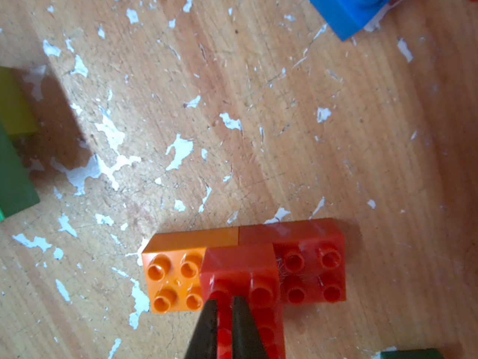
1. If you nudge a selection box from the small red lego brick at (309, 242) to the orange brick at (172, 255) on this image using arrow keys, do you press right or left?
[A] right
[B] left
B
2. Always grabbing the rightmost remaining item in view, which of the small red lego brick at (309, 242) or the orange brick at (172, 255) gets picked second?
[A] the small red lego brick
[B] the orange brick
B
